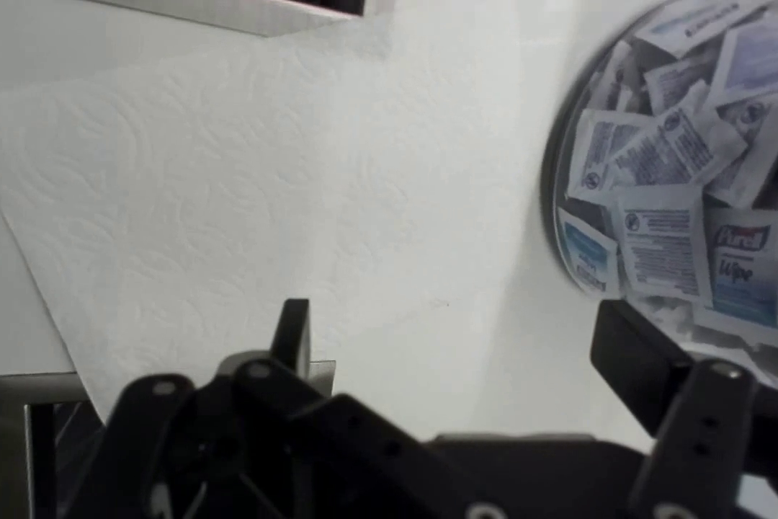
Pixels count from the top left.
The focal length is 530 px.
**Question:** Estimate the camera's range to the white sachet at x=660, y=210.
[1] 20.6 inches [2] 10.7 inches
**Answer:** [2] 10.7 inches

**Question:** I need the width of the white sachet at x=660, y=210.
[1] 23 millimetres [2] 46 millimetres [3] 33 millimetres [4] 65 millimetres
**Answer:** [2] 46 millimetres

